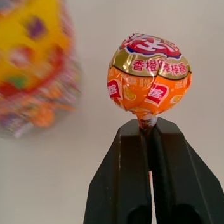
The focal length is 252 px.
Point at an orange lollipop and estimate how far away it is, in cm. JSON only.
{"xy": [149, 75], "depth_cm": 7.9}
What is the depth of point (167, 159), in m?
0.071
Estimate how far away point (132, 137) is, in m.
0.082
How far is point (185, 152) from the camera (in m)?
0.074
